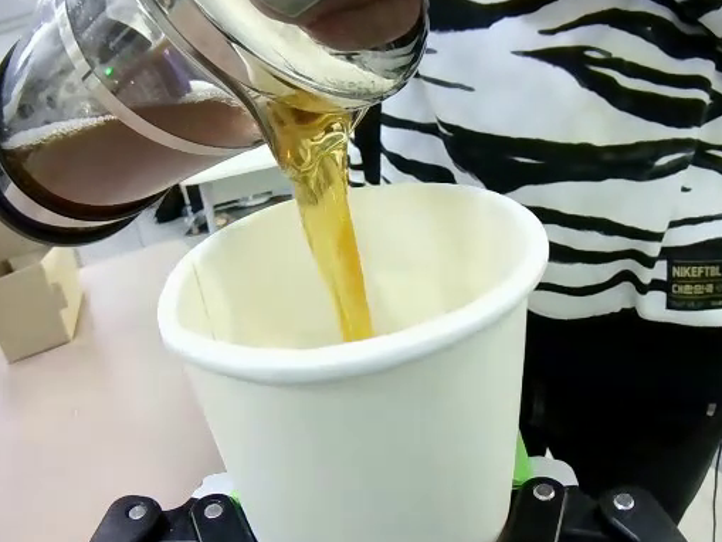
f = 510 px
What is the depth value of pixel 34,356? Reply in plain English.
It's roughly 462 mm from the lens.

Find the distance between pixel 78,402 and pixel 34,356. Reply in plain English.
It comes to 139 mm.

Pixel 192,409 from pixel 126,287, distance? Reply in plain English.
I get 330 mm.

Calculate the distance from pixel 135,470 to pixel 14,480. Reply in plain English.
My estimate is 101 mm.

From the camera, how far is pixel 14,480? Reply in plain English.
It's 284 mm away.

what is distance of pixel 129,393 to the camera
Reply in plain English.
Pixel 129,393 sits about 381 mm away.

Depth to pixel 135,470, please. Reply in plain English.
Roughly 293 mm.

